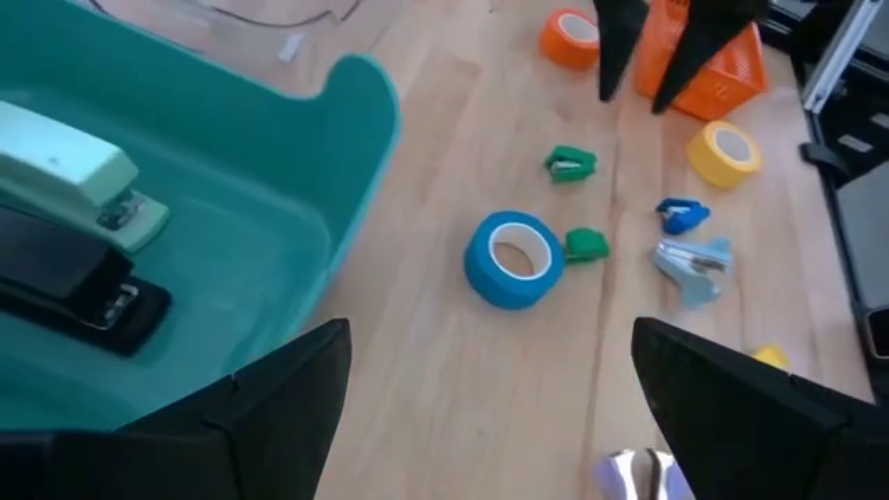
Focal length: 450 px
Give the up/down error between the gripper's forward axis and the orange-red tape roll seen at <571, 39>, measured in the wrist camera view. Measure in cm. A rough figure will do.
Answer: 10 cm up
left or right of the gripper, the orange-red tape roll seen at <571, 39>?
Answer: right
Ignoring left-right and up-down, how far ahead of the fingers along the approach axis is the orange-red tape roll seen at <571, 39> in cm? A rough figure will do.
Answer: around 37 cm
